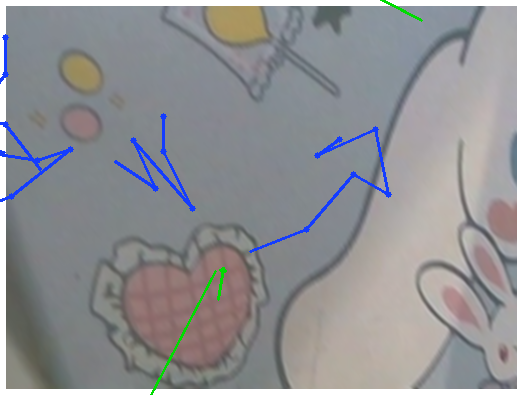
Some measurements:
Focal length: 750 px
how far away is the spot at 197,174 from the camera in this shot 69mm.
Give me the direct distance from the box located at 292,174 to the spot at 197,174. 12mm.
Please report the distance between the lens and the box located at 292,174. 77mm.
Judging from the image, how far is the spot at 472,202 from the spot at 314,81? 31mm.
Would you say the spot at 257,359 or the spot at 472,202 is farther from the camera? The spot at 472,202.
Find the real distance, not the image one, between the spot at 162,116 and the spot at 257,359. 26mm.
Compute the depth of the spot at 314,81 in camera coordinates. 79mm.
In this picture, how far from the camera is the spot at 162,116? 67mm.
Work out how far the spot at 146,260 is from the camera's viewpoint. 66mm.
